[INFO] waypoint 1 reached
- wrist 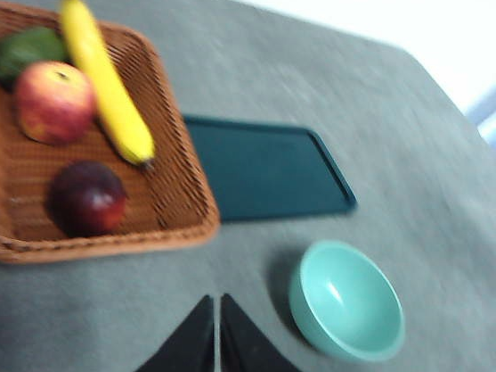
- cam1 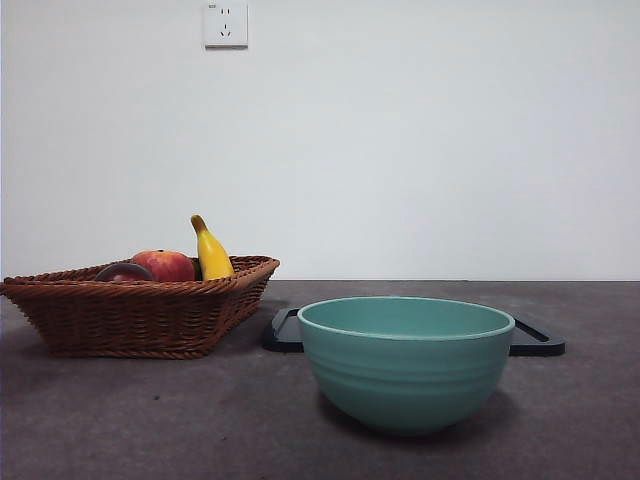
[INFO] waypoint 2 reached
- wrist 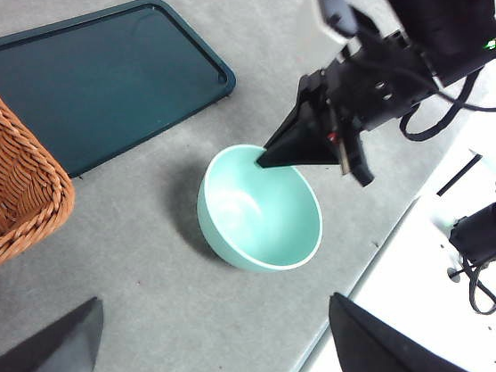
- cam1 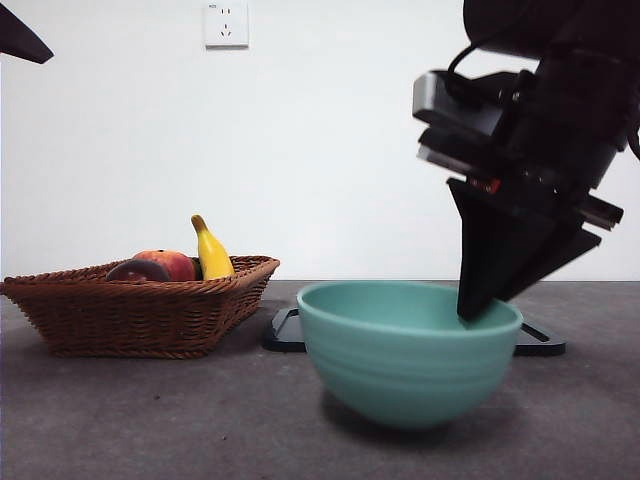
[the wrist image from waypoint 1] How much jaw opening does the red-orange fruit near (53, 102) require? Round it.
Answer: 7 cm
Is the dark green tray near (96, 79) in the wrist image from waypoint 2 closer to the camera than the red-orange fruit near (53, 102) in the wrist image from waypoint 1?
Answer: no
